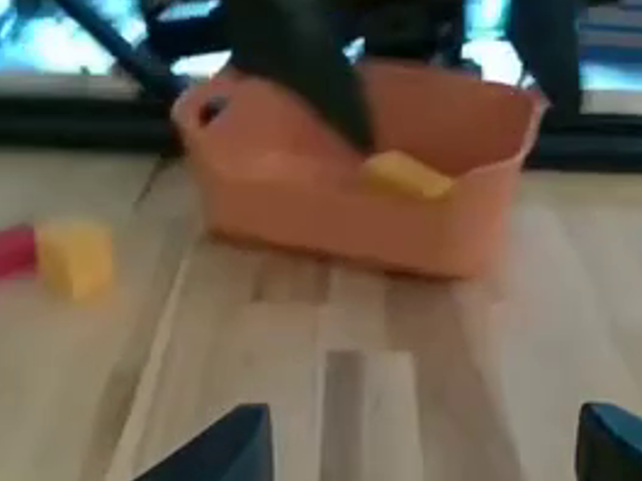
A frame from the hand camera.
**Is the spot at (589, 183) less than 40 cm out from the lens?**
No.

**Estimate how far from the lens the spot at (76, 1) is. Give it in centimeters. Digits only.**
54.8

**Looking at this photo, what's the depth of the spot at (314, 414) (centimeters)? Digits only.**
36.1

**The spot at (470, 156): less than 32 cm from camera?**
No.

